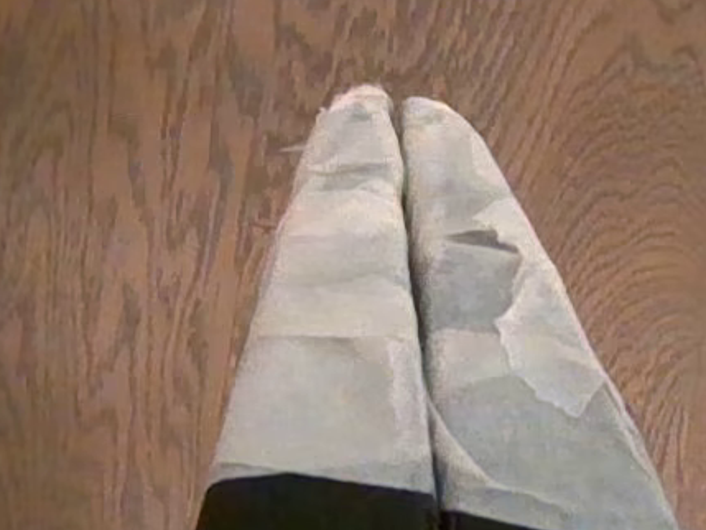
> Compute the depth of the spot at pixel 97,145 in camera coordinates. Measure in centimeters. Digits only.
58.2
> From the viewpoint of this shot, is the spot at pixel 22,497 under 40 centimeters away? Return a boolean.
False
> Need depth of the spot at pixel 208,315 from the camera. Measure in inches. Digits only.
23.4
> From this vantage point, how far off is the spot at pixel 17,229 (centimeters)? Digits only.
58.2
